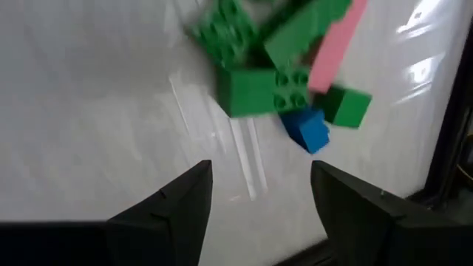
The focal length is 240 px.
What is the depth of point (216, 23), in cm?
13.5
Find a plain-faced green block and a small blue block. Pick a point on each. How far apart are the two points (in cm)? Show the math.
Plain-faced green block: pixel (344, 103), depth ~ 18.3 cm
Small blue block: pixel (303, 121), depth ~ 18.0 cm
Difference across the image ~ 3.5 cm
Depth difference = 18.3 - 18.0 = 0.3 cm
Straight-line distance = sqrt(difference across the image**2 + depth difference**2) = sqrt(3.5**2 + 0.3**2) = 3.5 cm
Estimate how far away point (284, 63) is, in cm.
15.1
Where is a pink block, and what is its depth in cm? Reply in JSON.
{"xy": [326, 66], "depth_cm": 17.9}
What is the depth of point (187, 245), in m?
0.072
